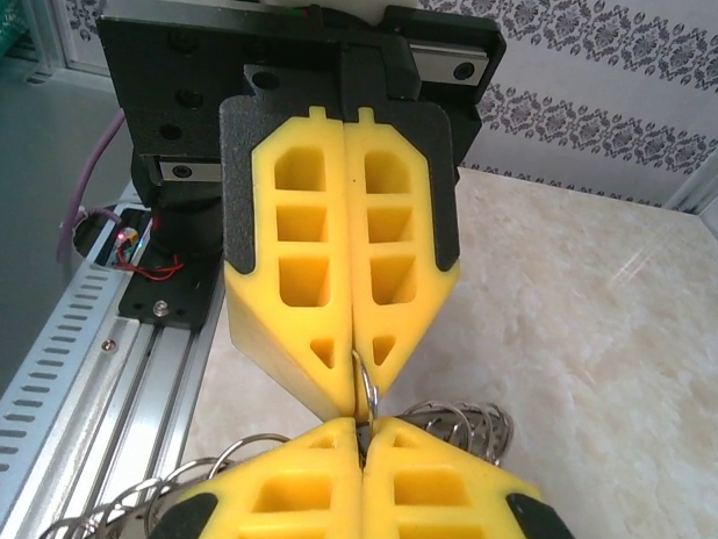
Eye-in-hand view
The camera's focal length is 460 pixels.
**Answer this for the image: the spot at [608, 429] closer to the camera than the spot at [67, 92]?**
yes

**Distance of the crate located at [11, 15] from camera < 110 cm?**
yes

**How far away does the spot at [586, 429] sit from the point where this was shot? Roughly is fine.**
About 41 cm.

